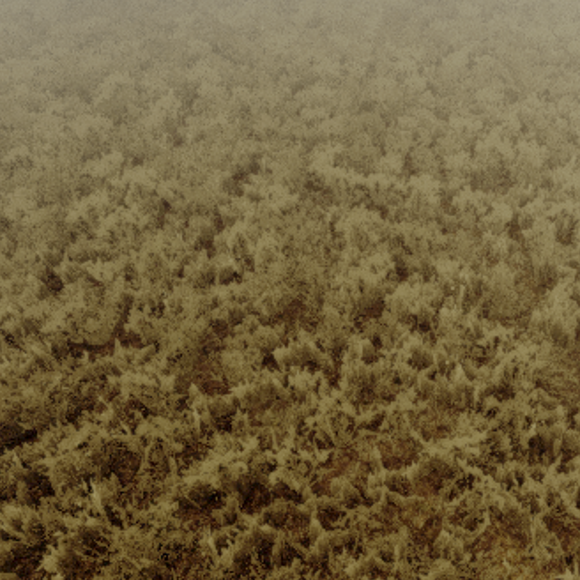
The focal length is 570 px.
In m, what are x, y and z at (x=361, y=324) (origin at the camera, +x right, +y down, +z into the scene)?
(0.85, 0.37, 6.48)

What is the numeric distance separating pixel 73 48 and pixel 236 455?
13.1m

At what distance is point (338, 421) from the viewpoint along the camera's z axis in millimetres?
5570

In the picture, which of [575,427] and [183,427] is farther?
[183,427]

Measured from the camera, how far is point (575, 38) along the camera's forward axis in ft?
36.0

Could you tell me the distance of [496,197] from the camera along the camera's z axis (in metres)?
7.79

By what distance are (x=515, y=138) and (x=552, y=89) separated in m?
1.78

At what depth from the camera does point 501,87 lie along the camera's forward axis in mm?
9690

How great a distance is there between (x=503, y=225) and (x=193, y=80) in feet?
23.8

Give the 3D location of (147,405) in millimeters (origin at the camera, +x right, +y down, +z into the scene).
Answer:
(-1304, 1069, 5941)

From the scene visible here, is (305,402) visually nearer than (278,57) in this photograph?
Yes

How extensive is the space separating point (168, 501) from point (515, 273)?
4084 mm

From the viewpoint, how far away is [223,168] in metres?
8.99

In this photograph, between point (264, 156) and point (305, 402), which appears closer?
point (305, 402)

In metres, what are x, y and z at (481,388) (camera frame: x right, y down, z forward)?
(1.85, 0.92, 5.31)

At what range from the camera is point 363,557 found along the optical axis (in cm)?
448

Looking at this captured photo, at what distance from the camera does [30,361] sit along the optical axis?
21.8 feet

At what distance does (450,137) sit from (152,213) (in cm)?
463

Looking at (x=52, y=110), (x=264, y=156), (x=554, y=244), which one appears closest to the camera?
(x=554, y=244)

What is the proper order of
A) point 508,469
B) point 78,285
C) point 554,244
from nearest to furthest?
point 508,469 < point 554,244 < point 78,285

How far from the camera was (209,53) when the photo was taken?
469 inches

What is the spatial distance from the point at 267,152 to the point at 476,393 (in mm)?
5601

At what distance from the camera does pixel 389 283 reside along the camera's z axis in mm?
6402
